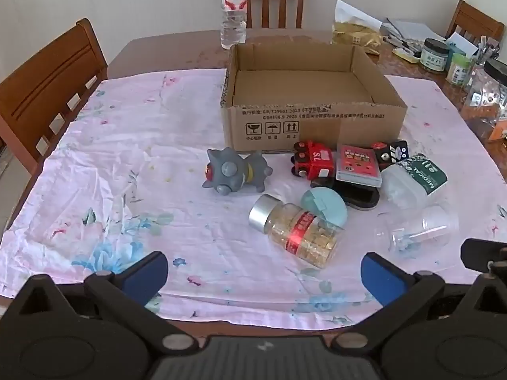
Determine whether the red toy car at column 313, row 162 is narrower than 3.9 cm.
no

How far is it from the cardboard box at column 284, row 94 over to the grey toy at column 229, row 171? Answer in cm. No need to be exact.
24 cm

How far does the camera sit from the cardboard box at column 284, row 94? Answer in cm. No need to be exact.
50 cm

